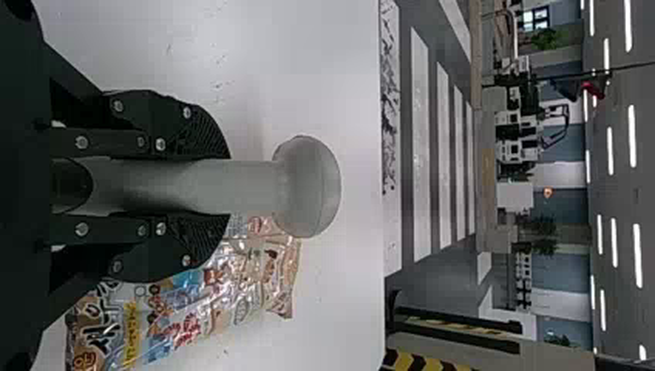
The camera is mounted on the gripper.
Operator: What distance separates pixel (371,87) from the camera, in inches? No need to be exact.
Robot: 24 inches
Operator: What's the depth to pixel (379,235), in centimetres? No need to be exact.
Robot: 63 centimetres
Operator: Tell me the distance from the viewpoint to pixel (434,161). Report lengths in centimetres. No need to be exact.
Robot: 378 centimetres
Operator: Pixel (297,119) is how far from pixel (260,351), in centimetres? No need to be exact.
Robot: 27 centimetres
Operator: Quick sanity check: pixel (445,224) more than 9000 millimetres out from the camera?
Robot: Nope
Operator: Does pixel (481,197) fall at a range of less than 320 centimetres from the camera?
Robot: Nope
